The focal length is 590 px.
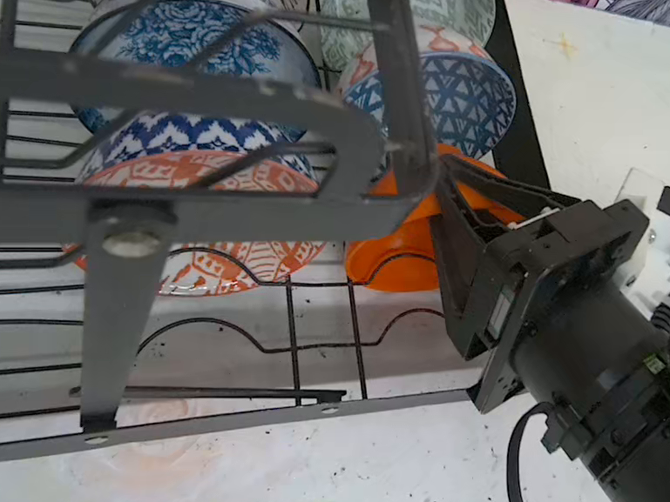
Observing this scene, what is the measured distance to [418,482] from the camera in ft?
1.148

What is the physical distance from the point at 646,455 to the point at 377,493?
18.7 cm

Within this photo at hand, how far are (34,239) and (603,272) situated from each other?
0.198 metres

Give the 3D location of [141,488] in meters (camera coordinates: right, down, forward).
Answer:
(-0.087, 0.106, 0.313)

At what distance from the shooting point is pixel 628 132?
0.515 metres

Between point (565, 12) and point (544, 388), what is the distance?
44.9 centimetres

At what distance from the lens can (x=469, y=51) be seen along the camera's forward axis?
1.033 feet

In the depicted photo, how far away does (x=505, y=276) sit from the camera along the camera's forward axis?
0.694ft

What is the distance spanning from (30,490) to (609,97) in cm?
51.4

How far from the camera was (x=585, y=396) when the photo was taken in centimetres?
20.5

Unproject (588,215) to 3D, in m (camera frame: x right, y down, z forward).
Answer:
(0.104, -0.014, 0.223)

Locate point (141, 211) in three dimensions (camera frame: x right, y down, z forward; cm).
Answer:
(-3.0, -0.6, 10.5)

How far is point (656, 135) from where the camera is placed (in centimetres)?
52.9

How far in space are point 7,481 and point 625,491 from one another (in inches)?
10.39

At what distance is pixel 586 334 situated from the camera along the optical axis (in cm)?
21.2

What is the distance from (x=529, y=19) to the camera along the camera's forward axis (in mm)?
523

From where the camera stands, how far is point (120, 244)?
0.106 m
